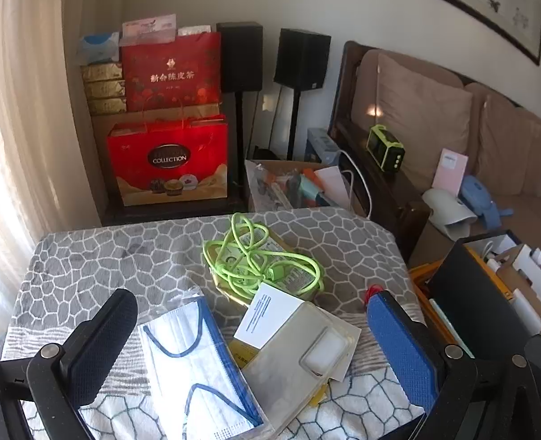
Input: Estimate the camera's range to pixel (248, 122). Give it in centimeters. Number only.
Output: 113.4
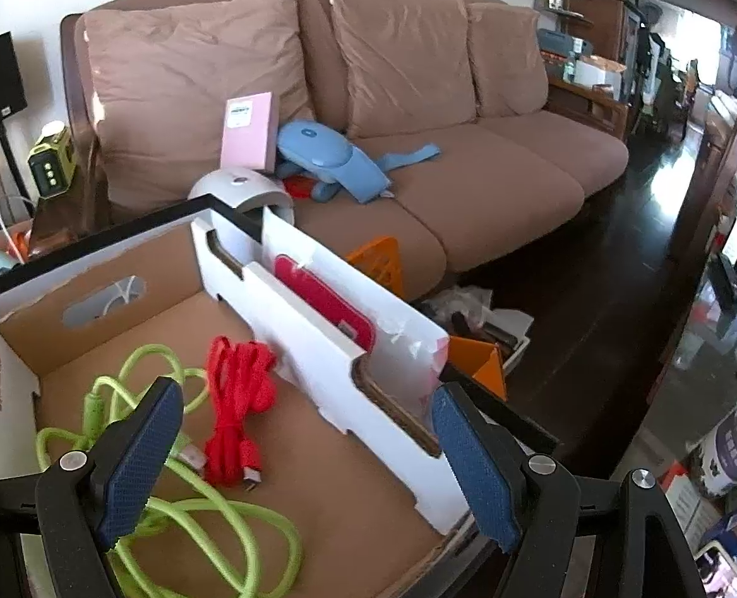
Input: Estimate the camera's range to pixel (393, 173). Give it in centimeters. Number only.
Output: 87.2
